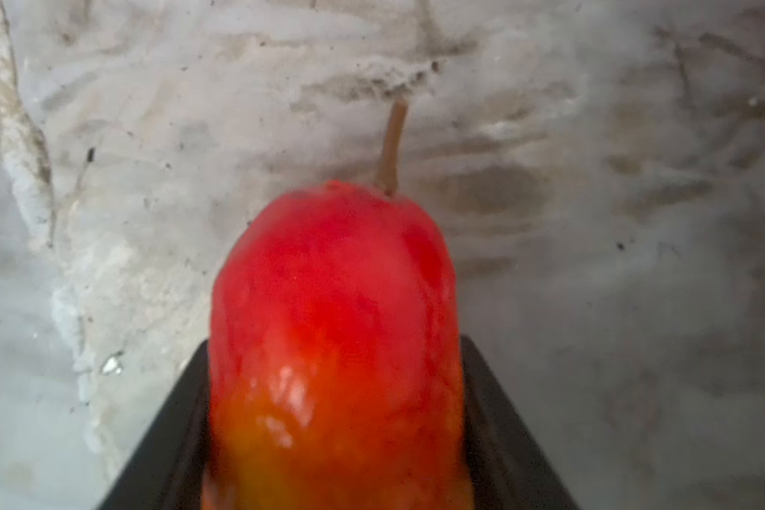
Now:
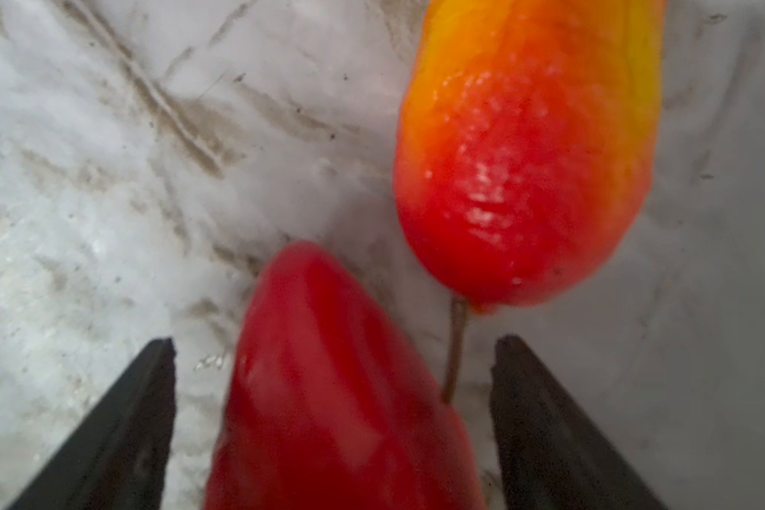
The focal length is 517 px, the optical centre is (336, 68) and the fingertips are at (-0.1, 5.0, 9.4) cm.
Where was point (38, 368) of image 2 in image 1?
[615, 33]
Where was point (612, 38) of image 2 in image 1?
out of view
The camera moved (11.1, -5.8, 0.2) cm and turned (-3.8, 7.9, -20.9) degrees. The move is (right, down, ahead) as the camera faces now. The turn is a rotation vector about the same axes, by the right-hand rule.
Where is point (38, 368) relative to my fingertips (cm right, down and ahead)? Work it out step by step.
In image 1: (615, 33)
Lens distortion: small
Without the rotation = (615, 33) rotated by (3.8, -7.9, 20.9) degrees = (531, 86)
Shift in x = 531 - 38 = 493 px
Pixels from centre = 531 - 336 = 195 px
Depth = (focal length * move right - pixels from centre * move ahead) / shift = (517 * 11.1 - 195 * 0.2) / 493 = (5738.7 - 39) / 493 = 5699.7 / 493 = 11.6 cm
Right of the camera: about -6.7 cm
Down from the camera: about 6.3 cm
Offset = (right, down, depth) - fingertips = (-6.7, 6.3, 11.6) - (-0.1, 5.0, 9.4) = (-6.6, 1.3, 2.2) cm
Between the fingers? no
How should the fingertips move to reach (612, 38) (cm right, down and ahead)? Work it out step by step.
In image 1: out of view, so can't triangulate
Estimated depth: about 8.4 cm
Right of the camera = (x - centre x) * depth / focal length = (612 - 336) * 8.4 / 517 = 4.5 cm
Down from the camera = (y - centre y) * depth / focal length = (38 - 68) * 8.4 / 517 = -0.5 cm
Offset = (right, down, depth) - fingertips = (4.5, -0.5, 8.4) - (-0.1, 5.0, 9.4) = (4.6, -5.5, -1.0) cm
Between the fingers? no
